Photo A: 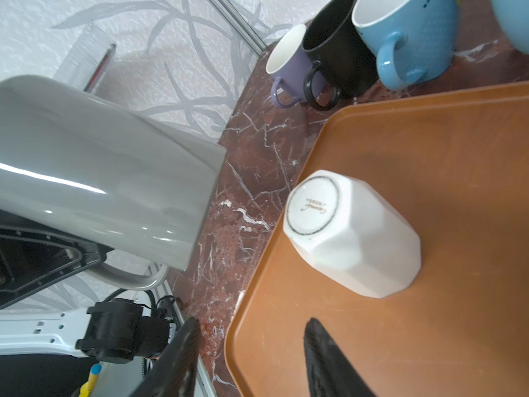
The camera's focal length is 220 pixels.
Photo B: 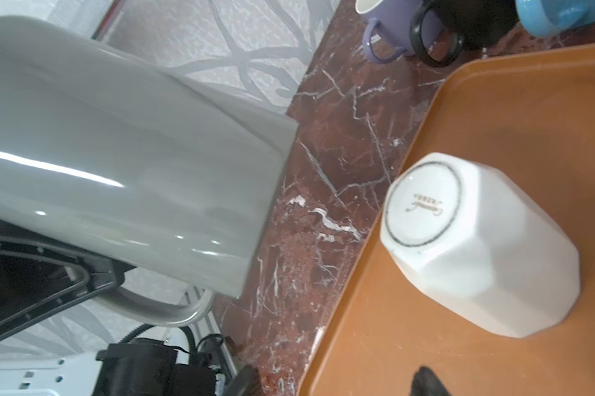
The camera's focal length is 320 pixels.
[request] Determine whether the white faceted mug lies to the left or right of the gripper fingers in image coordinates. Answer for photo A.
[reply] right
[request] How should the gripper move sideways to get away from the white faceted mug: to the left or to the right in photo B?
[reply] left
